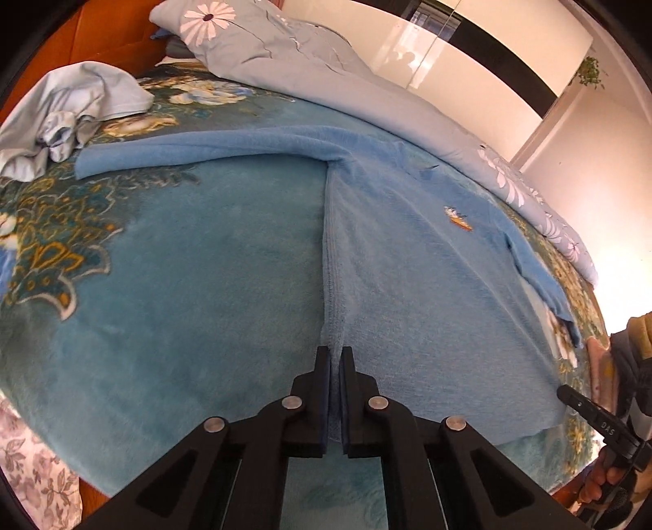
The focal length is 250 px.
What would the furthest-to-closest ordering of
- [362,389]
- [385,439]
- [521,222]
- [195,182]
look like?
[521,222] → [195,182] → [362,389] → [385,439]

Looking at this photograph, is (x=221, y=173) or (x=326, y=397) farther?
(x=221, y=173)

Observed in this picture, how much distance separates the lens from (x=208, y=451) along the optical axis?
0.169 ft

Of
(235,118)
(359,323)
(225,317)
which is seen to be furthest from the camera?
(235,118)

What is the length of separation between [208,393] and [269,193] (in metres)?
0.18

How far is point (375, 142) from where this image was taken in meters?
0.35

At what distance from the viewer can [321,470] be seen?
0.370ft

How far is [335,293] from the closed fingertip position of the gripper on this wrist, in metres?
0.05

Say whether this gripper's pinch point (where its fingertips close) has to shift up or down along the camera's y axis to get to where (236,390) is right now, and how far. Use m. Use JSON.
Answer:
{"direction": "down", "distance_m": 0.022}

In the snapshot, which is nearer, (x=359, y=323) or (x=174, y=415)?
(x=174, y=415)

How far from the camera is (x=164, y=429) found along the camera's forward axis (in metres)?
0.09

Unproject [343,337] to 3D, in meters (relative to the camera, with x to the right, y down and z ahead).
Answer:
(0.008, 0.031, 0.149)

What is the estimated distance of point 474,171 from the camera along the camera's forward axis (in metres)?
0.52

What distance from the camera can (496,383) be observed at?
0.588ft

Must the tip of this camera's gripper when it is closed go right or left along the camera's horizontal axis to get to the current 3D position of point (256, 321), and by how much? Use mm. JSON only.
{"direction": "left", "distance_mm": 46}

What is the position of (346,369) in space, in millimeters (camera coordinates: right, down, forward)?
(7, 34, 99)

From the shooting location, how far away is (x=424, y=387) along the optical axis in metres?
0.15

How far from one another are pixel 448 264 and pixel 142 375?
283 millimetres

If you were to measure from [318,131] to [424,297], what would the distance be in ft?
0.89

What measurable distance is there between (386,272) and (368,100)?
49.4 centimetres

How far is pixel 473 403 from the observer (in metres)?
0.16

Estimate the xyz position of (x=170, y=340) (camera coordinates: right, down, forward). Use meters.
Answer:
(-0.093, 0.031, 0.122)

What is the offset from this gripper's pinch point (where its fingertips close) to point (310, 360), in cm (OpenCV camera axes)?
(-1.2, 1.0, 1.8)

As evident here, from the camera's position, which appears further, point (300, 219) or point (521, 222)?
point (521, 222)

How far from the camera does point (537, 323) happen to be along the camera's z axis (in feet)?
0.90

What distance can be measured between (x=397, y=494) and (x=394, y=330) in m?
0.14

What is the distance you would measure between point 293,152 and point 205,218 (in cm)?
13.3
